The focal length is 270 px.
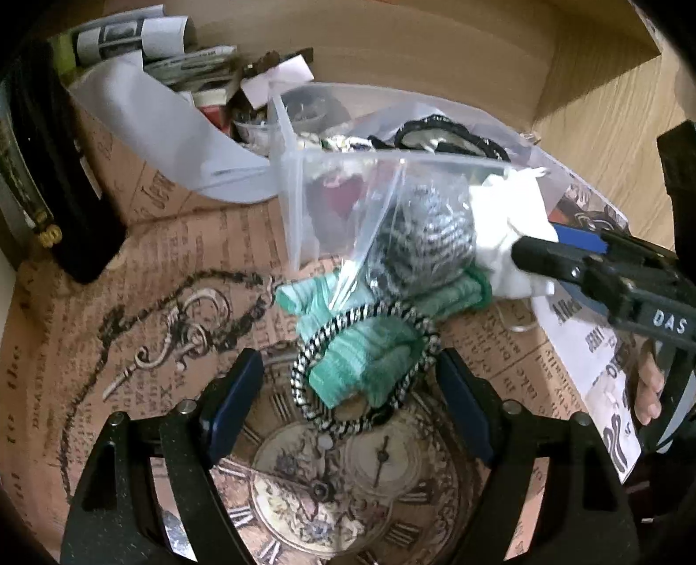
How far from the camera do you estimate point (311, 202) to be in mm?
124

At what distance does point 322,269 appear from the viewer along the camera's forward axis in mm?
164

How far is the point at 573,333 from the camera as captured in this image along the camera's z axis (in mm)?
146

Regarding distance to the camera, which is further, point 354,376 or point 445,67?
point 445,67

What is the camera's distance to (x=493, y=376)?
4.97 inches

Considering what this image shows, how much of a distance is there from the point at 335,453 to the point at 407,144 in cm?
26.0

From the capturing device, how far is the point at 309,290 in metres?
0.14

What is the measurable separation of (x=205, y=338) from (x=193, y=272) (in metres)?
0.05

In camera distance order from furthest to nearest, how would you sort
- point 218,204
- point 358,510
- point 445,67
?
point 445,67 > point 218,204 > point 358,510

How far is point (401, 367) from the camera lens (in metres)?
0.11

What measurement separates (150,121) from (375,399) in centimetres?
24.7

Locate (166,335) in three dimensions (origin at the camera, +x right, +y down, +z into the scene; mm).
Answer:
(-101, 30, 124)

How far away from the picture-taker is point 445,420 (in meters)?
0.11

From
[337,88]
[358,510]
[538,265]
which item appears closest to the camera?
[358,510]

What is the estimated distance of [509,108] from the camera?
0.35 m

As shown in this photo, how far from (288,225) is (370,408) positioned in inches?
3.99

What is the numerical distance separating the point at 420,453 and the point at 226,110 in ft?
1.00

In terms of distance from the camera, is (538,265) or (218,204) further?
(218,204)

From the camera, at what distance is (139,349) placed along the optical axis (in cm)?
11.5

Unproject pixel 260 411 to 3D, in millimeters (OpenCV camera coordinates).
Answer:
(-39, 58, 107)

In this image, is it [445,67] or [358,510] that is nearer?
[358,510]

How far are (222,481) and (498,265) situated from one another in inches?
6.86

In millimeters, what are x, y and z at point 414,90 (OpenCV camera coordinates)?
(98, -282, 314)
